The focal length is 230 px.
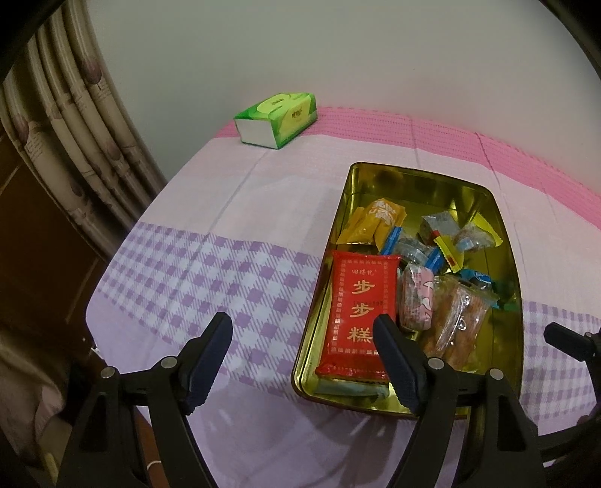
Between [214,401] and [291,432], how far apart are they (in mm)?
70

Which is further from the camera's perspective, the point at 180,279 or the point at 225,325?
the point at 180,279

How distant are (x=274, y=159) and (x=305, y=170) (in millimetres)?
66

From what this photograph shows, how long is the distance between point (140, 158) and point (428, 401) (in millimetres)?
1038

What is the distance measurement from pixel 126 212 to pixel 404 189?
958 millimetres

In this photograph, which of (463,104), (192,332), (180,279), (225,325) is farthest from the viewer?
(463,104)

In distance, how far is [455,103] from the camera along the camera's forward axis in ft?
1.03

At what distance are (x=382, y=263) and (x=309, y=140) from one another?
277 millimetres

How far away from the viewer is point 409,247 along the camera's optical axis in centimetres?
19.6

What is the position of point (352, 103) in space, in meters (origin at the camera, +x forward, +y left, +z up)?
(0.419, -0.111, 0.327)

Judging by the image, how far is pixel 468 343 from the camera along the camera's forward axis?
129mm

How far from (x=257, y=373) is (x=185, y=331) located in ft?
0.29

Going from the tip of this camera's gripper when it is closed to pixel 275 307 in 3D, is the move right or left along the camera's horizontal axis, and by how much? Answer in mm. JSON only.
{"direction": "left", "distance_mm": 23}

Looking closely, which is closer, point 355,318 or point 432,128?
point 355,318

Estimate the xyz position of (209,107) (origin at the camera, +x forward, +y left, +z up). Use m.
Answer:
(0.520, 0.262, 0.413)

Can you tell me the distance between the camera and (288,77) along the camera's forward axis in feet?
1.33

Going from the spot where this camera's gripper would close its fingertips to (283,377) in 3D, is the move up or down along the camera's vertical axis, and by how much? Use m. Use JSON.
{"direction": "down", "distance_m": 0.065}

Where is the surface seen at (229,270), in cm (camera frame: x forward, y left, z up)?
(23.4, 7.5, -1.7)

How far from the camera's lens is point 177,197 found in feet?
1.09

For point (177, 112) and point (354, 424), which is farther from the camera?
point (177, 112)

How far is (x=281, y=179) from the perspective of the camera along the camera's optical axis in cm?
30.8

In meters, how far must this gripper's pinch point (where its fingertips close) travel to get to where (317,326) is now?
0.05

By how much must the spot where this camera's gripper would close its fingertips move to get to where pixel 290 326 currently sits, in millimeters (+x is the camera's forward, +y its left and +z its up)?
(62, 9, -28)

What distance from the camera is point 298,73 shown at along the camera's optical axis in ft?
1.28

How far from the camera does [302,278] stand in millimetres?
218

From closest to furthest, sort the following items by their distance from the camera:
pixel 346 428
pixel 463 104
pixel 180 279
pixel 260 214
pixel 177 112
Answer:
pixel 346 428 → pixel 180 279 → pixel 260 214 → pixel 463 104 → pixel 177 112

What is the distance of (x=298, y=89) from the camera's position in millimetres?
426
